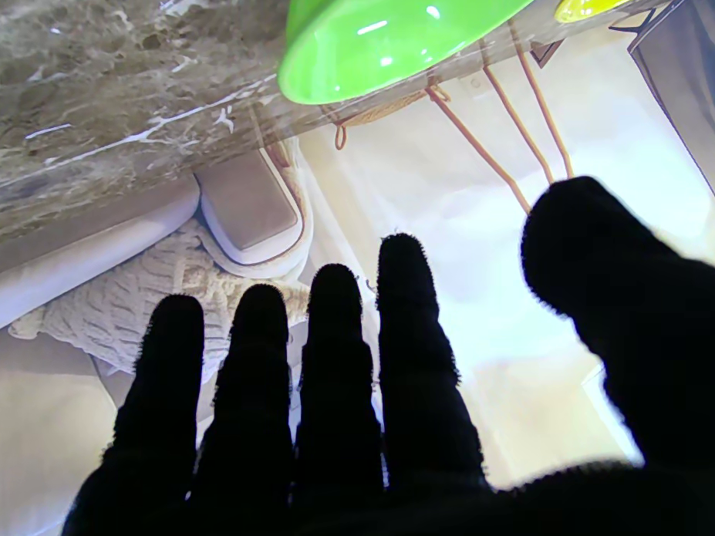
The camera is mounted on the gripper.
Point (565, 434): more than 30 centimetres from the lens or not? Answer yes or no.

yes

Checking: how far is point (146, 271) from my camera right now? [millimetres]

about 442 millimetres

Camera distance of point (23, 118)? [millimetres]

about 207 millimetres

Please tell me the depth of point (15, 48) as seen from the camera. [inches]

about 6.2 inches

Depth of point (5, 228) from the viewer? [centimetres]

about 36.2 centimetres

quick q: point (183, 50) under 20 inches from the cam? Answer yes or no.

yes

